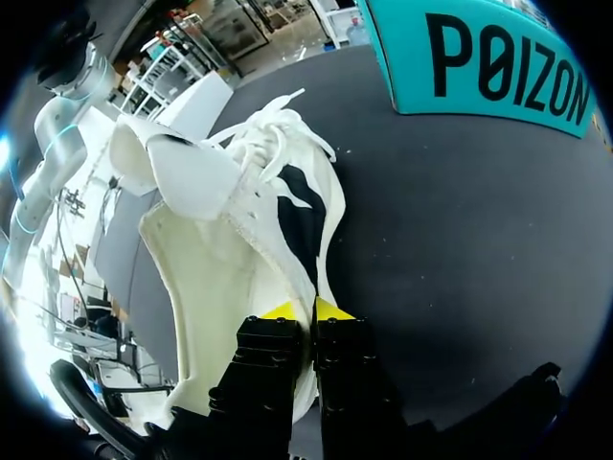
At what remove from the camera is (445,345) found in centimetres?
11.0

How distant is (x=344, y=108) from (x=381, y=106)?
5.3cm

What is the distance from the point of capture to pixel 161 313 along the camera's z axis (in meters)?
0.259

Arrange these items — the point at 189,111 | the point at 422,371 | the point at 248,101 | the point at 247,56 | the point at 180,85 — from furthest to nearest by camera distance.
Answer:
the point at 247,56 → the point at 180,85 → the point at 248,101 → the point at 189,111 → the point at 422,371

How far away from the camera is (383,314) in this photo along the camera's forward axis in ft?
0.468

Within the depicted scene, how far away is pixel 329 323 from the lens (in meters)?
0.084

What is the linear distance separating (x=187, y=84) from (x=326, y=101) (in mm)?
3492

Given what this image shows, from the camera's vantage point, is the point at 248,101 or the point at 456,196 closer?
the point at 456,196

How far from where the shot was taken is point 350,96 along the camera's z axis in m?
0.252

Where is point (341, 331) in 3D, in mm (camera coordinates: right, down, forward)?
(14, 46, 79)

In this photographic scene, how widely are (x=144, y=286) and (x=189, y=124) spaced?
0.363 meters

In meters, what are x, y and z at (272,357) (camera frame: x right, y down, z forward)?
(-0.014, 0.051, 0.065)

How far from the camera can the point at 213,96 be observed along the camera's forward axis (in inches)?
15.46

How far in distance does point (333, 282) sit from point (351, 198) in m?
0.080

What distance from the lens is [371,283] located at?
156 millimetres

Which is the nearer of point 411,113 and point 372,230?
point 372,230

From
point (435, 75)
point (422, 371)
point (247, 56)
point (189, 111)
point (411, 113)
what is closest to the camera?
point (422, 371)

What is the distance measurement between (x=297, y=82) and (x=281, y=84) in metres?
0.047

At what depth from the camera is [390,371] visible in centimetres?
12.1

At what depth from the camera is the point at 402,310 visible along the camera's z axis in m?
0.137

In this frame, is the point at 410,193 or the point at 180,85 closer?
the point at 410,193

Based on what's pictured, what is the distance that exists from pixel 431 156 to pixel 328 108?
0.164 metres

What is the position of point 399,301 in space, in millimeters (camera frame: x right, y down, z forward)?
(72, 60, 141)
